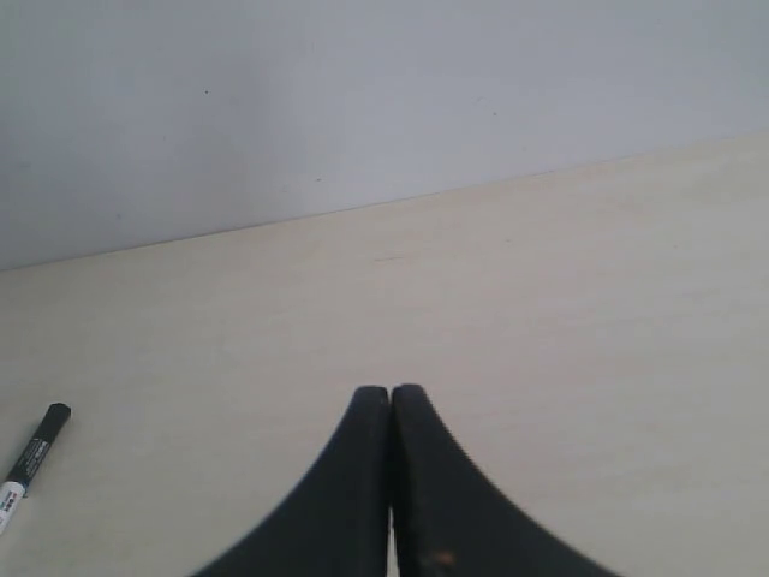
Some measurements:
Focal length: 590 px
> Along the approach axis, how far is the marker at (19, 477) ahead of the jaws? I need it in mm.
~216 mm
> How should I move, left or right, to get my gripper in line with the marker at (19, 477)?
left
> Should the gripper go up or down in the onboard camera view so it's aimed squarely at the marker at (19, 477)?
down
